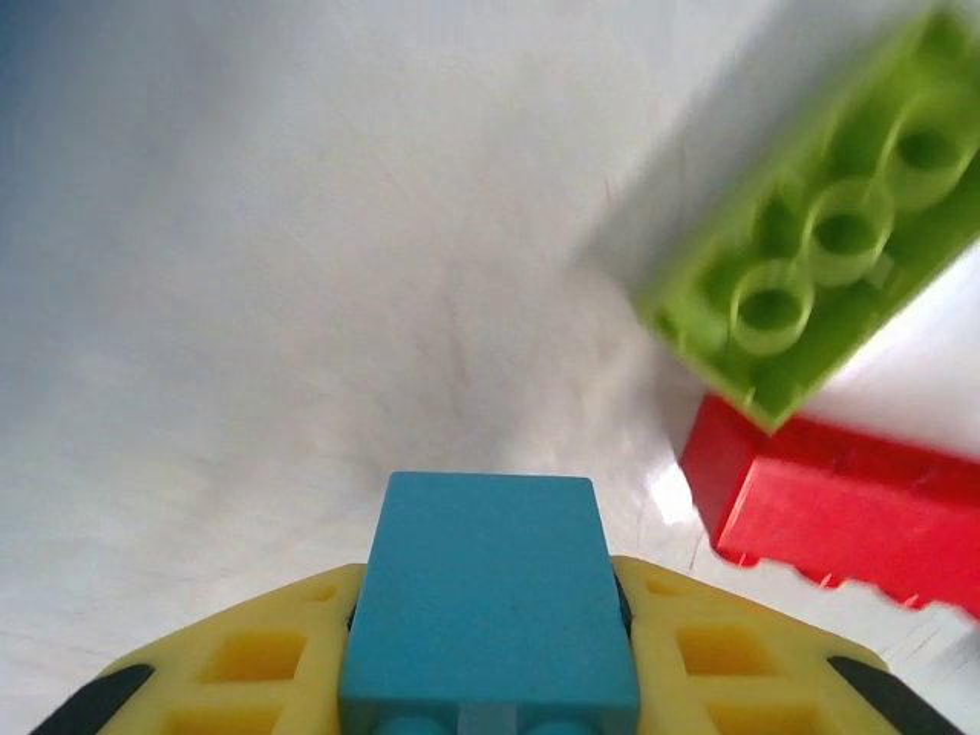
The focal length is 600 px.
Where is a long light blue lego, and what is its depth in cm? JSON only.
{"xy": [487, 628], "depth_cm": 6.4}
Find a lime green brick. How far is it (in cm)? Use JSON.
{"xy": [846, 221], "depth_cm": 9.7}
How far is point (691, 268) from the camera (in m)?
0.101
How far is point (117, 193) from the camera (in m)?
0.129
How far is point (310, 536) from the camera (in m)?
0.152
